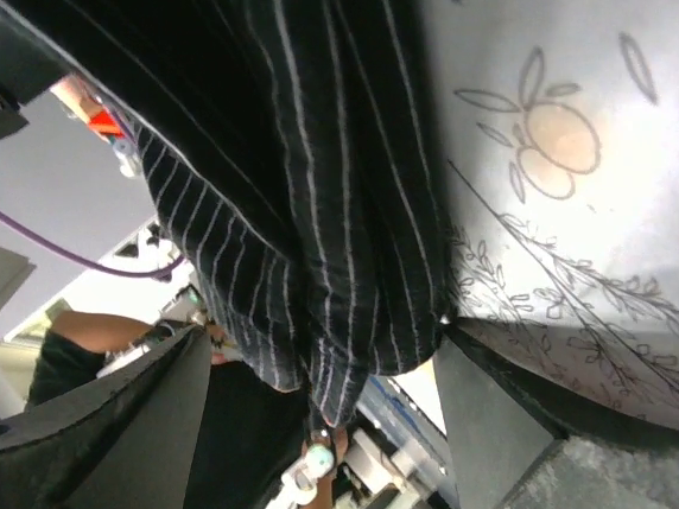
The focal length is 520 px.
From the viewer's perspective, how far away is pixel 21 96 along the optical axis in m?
0.419

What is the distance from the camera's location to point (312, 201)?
86 mm

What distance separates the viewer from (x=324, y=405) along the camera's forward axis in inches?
5.27

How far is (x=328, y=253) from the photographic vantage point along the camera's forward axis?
9.4cm

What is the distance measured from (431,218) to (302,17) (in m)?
0.043

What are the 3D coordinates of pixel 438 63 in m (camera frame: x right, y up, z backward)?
(0.013, 0.025, -0.067)

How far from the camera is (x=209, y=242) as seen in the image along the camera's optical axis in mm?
112

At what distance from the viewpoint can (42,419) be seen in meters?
0.077

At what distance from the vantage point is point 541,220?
0.073 meters

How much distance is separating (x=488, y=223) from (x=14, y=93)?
45.7 centimetres

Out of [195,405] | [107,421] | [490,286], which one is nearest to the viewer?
[107,421]

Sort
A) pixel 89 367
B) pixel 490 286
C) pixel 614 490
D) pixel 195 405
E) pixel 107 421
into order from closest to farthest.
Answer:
pixel 614 490, pixel 107 421, pixel 490 286, pixel 195 405, pixel 89 367

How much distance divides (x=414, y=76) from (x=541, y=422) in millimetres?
54

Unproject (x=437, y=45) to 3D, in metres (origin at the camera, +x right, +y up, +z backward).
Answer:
(0.012, 0.026, -0.065)

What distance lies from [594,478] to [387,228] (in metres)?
0.053

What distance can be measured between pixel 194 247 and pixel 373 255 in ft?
0.138

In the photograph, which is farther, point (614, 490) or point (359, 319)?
point (359, 319)

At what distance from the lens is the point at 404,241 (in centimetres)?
9.8

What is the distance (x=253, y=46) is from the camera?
7.2 cm

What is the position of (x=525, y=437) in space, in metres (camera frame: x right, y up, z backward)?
(0.029, -0.028, -0.079)

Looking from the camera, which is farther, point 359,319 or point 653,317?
point 359,319

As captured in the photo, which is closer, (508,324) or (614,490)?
(614,490)

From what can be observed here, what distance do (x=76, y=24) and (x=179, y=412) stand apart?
3.14 inches
